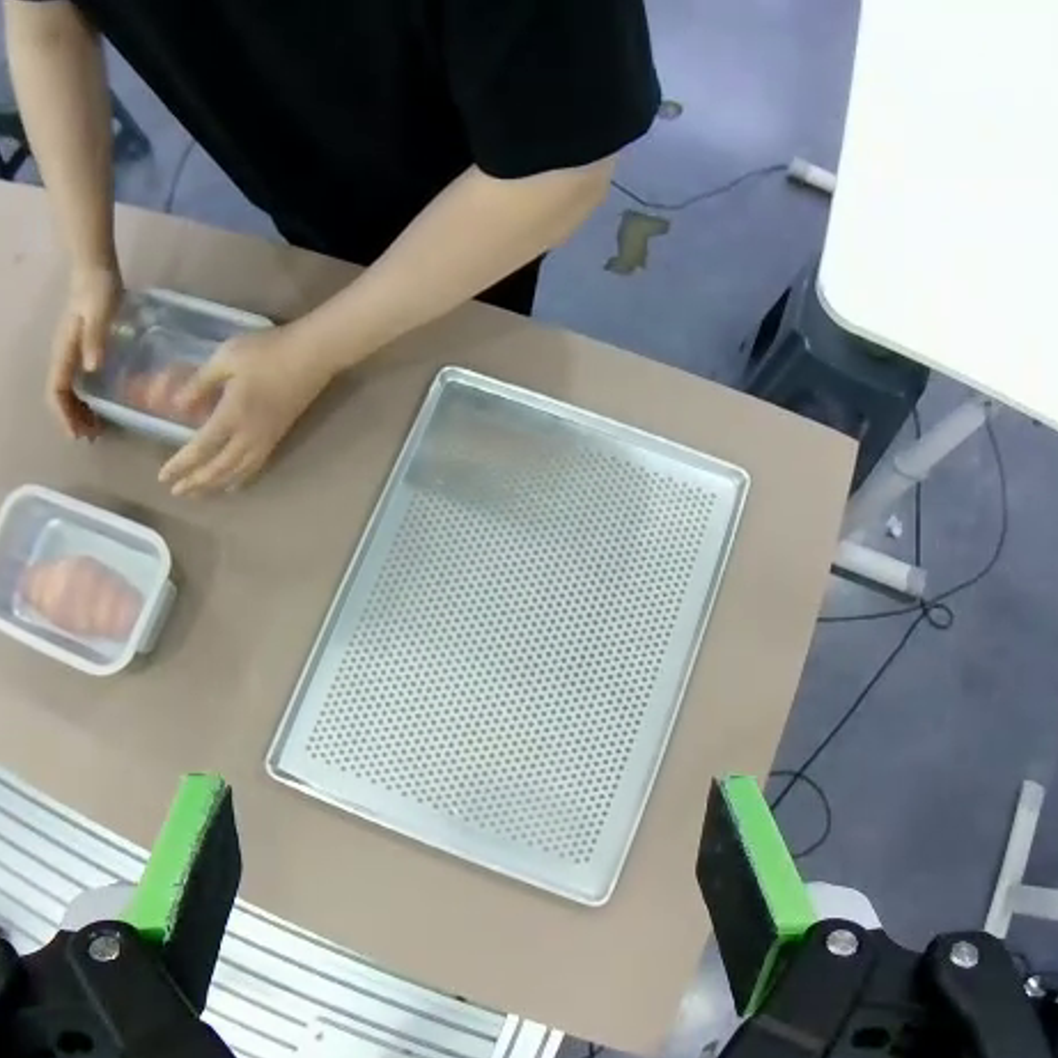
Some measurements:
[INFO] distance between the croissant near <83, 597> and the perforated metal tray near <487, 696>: 0.389 metres
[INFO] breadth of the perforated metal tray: 0.306 metres
